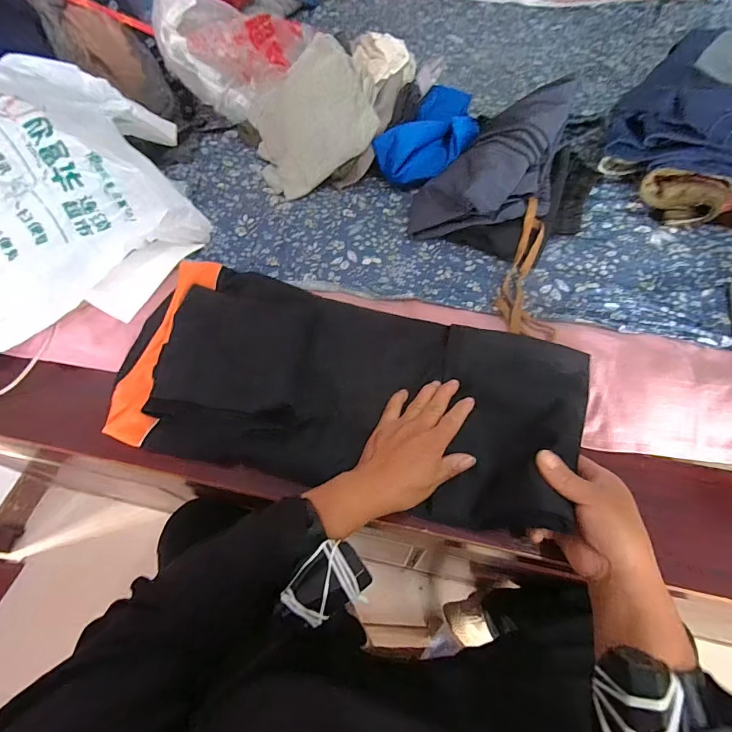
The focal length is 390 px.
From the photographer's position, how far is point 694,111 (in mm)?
525

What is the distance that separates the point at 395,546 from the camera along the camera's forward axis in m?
0.974

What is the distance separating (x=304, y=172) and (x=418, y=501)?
0.535 metres

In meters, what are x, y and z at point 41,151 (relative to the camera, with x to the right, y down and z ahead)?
(-0.366, -0.242, 0.440)

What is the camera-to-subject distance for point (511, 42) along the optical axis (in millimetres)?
927

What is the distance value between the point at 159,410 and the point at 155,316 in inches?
5.16

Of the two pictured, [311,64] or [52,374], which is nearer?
[52,374]

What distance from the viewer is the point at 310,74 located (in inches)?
24.95

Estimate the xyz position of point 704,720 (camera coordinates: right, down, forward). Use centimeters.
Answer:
(21.6, 22.6, 24.9)

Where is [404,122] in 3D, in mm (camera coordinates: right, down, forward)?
(60, -378, 607)

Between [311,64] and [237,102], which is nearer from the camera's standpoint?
[311,64]

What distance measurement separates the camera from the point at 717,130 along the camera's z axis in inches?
19.57

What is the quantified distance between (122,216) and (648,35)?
1.167 meters

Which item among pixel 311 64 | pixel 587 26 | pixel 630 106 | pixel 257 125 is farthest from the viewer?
pixel 587 26

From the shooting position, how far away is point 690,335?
44.7 cm

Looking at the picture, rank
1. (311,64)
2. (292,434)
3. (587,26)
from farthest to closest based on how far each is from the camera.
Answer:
(587,26), (311,64), (292,434)

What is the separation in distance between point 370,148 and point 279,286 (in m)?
0.297

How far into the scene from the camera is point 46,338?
49.1 centimetres

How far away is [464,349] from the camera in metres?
0.451

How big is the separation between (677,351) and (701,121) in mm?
331

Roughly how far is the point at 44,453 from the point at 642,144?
150.4 centimetres

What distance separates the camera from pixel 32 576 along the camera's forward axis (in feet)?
3.393

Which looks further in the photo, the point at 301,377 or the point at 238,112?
the point at 238,112
